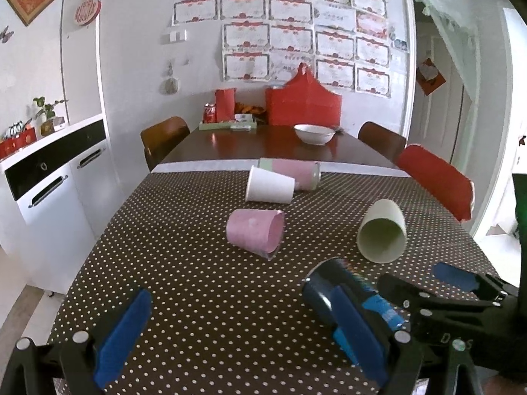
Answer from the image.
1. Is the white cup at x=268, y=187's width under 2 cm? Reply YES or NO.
NO
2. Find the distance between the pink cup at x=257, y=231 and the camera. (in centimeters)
The camera is 30.6 cm from the pink cup at x=257, y=231.
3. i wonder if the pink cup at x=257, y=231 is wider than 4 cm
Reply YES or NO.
YES
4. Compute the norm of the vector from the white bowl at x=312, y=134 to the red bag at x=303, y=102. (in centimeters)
roughly 40.5 cm
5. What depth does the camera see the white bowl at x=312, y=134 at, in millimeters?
815 mm or so.
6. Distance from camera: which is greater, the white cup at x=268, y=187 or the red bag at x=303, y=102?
The red bag is farther.
